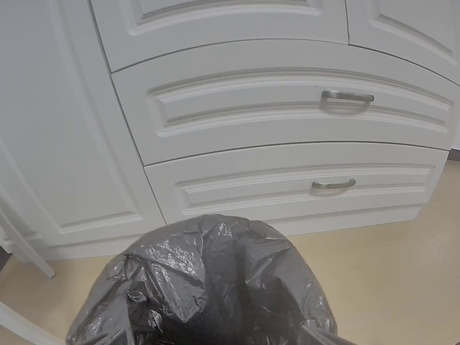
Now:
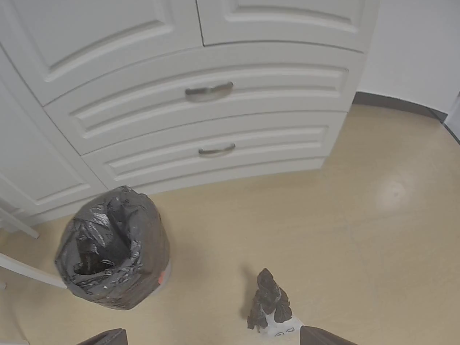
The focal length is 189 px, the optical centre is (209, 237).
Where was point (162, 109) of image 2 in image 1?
[287, 112]
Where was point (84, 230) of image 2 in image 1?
[144, 282]
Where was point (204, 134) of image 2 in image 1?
[325, 161]
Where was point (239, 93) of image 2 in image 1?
[373, 111]
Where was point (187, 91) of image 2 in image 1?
[324, 94]
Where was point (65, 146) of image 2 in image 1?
[124, 145]
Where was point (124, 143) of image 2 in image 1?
[215, 156]
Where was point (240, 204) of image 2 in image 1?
[350, 261]
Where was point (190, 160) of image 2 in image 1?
[295, 196]
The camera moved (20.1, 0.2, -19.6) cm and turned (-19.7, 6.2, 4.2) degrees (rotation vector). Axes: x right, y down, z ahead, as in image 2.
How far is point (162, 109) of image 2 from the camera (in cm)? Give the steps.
In image 1: (287, 112)
Lens distortion: too large to triangulate
Depth ~ 39.4 cm
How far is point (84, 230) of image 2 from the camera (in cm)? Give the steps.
In image 1: (144, 282)
Lens distortion: too large to triangulate
Depth ~ 39.2 cm
